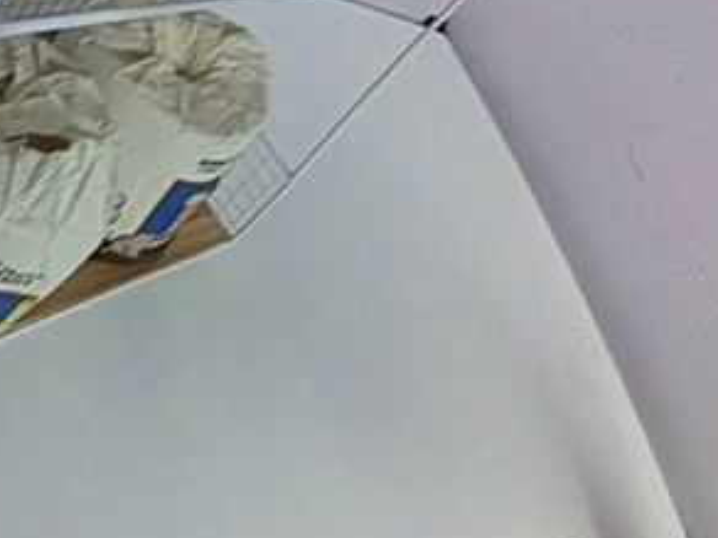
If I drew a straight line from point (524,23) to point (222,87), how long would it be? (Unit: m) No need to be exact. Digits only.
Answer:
0.64
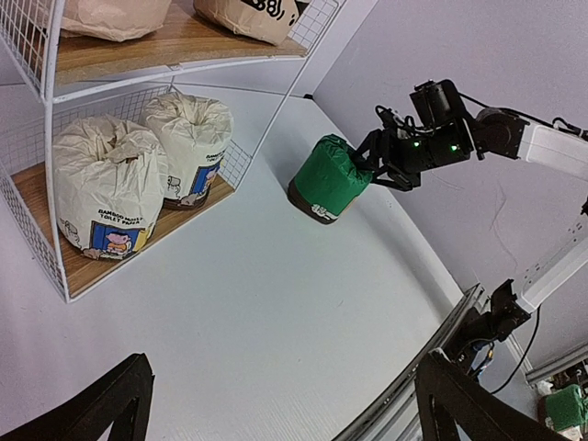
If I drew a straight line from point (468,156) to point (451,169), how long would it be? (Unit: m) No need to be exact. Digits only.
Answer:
0.35
